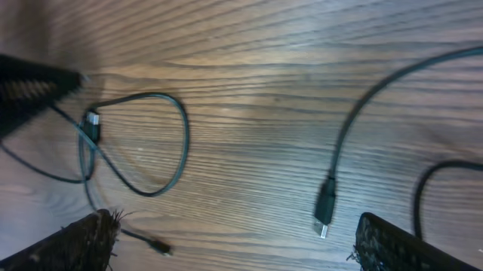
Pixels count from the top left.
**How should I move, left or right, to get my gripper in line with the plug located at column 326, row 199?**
right

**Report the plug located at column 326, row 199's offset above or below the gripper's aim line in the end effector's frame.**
51 mm down

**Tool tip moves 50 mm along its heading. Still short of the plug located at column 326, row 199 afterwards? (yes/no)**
yes

